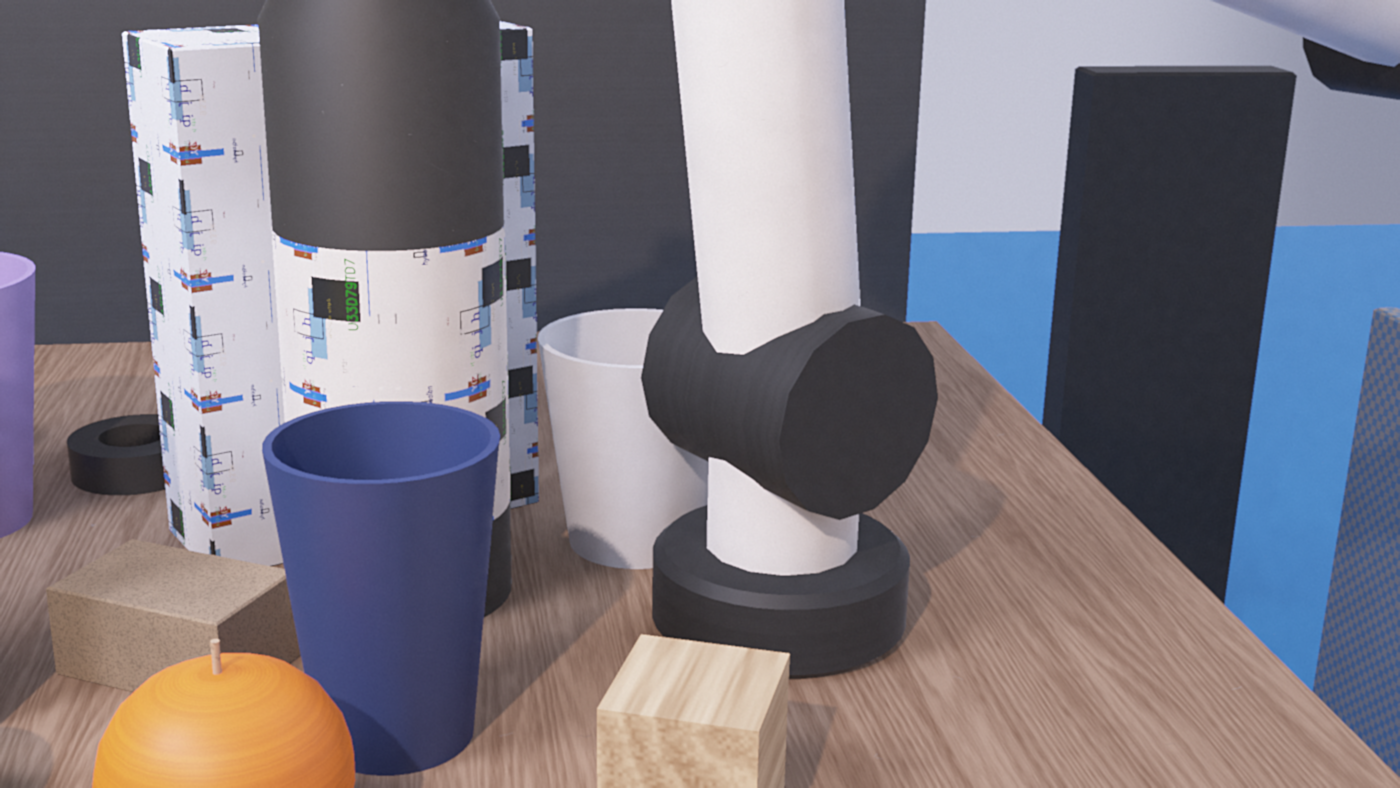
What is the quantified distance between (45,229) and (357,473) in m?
0.600

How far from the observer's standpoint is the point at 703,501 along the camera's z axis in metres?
0.707

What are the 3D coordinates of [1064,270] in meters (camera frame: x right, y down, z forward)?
(0.465, -0.158, 2.085)

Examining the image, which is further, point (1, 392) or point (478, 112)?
point (1, 392)

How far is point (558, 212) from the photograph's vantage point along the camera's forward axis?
3.660ft

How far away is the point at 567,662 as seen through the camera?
62.3 centimetres

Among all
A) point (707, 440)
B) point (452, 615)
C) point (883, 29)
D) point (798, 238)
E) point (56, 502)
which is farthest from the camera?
point (883, 29)

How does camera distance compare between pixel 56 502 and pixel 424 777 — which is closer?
pixel 424 777

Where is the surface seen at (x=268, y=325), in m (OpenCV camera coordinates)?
(-0.176, -0.028, 0.665)

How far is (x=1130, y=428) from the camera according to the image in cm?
213.3

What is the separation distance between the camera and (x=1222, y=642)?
64.8 cm

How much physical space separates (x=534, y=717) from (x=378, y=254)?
0.575 ft

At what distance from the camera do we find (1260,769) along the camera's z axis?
22.05 inches

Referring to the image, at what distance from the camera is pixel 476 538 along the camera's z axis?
531 millimetres

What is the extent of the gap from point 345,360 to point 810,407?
0.172 metres

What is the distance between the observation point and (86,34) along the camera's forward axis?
3.386 ft

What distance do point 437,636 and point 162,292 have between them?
0.232 metres

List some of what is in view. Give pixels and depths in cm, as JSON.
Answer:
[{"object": "block", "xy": [694, 717], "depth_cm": 48.9}]
